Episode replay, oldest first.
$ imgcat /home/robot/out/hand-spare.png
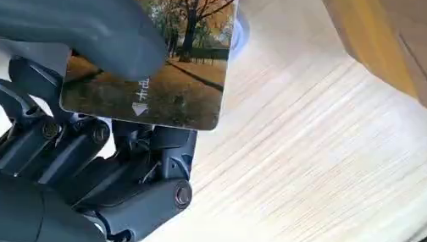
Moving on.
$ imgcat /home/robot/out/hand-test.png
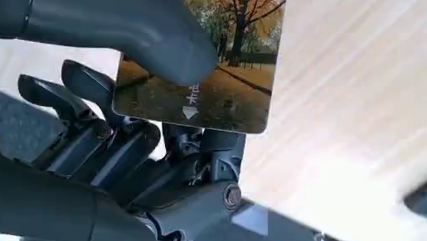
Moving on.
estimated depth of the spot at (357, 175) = 326 millimetres
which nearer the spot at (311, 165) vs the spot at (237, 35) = The spot at (237, 35)
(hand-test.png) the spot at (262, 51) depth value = 117 millimetres
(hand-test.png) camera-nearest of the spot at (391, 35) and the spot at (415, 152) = The spot at (391, 35)
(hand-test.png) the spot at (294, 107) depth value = 250 millimetres
